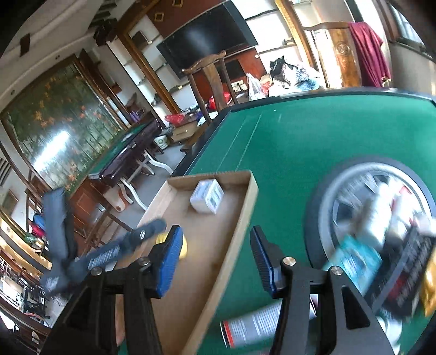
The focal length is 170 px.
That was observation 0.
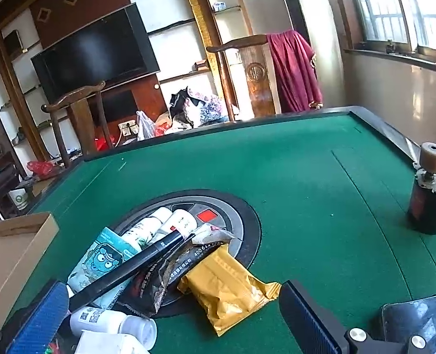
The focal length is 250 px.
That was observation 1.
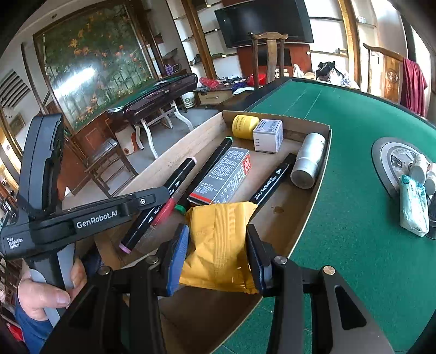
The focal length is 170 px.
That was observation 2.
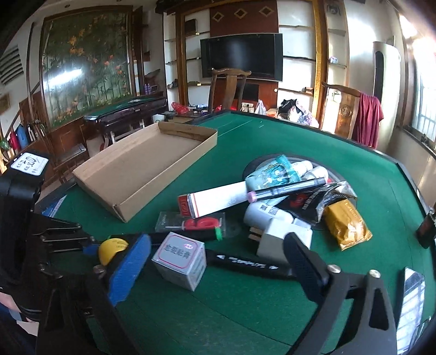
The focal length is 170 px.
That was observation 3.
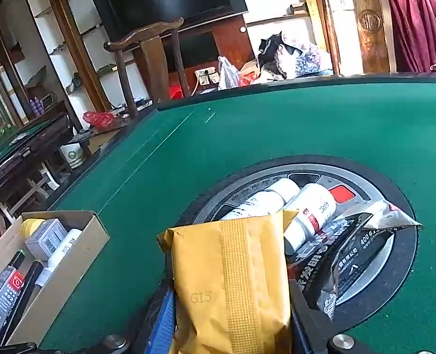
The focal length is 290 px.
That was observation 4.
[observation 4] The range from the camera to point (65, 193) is 482 millimetres.
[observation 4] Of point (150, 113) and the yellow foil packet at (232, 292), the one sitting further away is point (150, 113).
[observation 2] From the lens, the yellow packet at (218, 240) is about 104 millimetres away.
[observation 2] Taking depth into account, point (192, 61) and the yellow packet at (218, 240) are 3158 millimetres apart.
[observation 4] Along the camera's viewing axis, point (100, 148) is 625 millimetres out.
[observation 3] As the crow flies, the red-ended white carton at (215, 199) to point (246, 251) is 72 millimetres.
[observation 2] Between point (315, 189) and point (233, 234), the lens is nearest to point (233, 234).
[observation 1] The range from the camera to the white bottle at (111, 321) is 174 millimetres.
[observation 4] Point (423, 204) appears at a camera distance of 218 millimetres.
